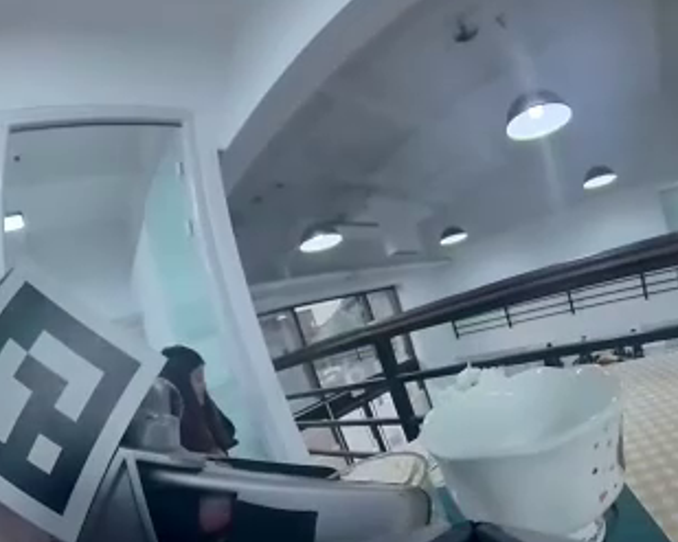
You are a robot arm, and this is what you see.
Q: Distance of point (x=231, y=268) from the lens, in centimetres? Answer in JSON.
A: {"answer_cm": 174.6}
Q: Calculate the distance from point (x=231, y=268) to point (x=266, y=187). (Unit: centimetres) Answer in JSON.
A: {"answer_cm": 288.1}
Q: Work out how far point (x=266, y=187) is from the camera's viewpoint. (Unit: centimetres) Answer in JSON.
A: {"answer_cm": 442.1}
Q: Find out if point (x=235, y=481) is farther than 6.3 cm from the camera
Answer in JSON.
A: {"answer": true}
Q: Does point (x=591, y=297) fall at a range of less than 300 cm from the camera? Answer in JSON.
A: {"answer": false}
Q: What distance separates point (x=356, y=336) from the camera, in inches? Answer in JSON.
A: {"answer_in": 52.0}
